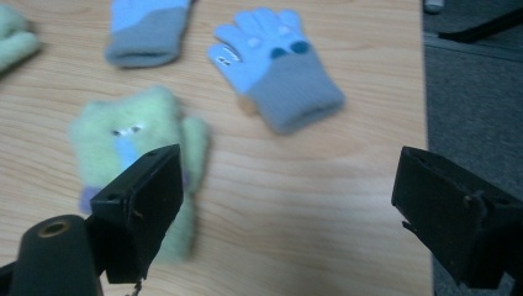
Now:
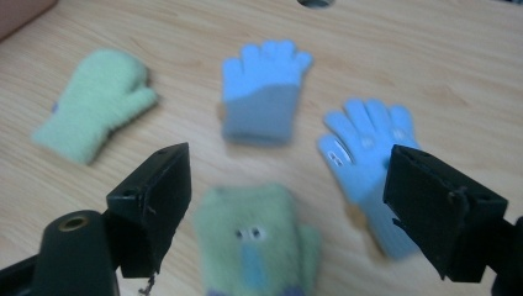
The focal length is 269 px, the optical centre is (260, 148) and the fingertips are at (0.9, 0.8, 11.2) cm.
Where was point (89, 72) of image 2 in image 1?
out of view
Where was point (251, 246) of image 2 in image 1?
[128, 138]
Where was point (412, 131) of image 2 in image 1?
[300, 28]
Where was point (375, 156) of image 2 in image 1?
[263, 51]
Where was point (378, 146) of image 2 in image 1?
[265, 43]
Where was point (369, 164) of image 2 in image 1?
[257, 59]
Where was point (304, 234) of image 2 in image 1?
[187, 126]
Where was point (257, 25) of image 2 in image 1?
out of view
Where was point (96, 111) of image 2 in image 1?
out of view
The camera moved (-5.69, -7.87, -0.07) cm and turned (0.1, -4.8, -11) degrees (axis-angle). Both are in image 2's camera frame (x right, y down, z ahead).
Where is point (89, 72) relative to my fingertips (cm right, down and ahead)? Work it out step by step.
Match in image 1: out of view, so can't triangulate
Depth by eye ≈ 24.6 cm
Right of the camera ≈ -15.8 cm
Down from the camera ≈ -7.1 cm
Offset = (right, down, depth) − fingertips = (-15.8, -7.1, 24.6) − (0.9, 0.8, 11.2) = (-16.7, -7.9, 13.4) cm
Would the fingertips close on that exact spot? no
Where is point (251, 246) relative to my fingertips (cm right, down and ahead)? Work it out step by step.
Match in image 1: (128, 138)
Lens distortion: small
Corrected for the turn = (128, 138) rotated by (-0.1, 4.8, 11) degrees = (159, 117)
Disparity in y = 117 − 246 = -129 px
Pixels from centre = 117 − 148 = -31 px
Depth = (focal length × move down − pixels from centre × move ahead) ÷ disparity = (269 × (-7.87) − (-31) × (-0.07)) ÷ (-129) = (-2117.03 − 2.17) ÷ (-129) = -2119.2 ÷ (-129) = 16.4 cm
Right of the camera = (x − centre x) × depth ÷ focal length = (251 − 260) × 16.4 ÷ 269 = -0.5 cm
Down from the camera = (y − centre y) × depth ÷ focal length = (246 − 148) × 16.4 ÷ 269 = 6.0 cm
Offset = (right, down, depth) − fingertips = (-0.5, 6.0, 16.4) − (0.9, 0.8, 11.2) = (-1.4, 5.2, 5.2) cm
Would the fingertips close on that exact spot? no
